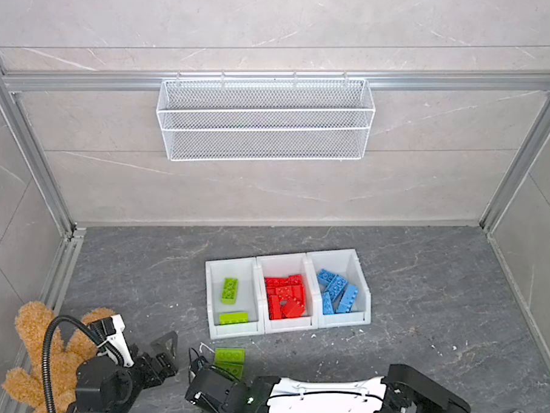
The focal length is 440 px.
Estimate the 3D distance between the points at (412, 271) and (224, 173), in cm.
54.7
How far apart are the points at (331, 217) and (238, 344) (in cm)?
48.3
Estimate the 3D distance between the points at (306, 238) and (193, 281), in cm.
33.2
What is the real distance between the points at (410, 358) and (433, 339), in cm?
7.6
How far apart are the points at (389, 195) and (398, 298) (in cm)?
28.9
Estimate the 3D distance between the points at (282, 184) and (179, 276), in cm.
35.9
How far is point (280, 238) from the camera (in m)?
1.208
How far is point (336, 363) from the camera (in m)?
0.973
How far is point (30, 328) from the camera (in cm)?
86.7
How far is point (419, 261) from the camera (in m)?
1.154
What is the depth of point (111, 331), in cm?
73.8
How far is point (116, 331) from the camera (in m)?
0.745
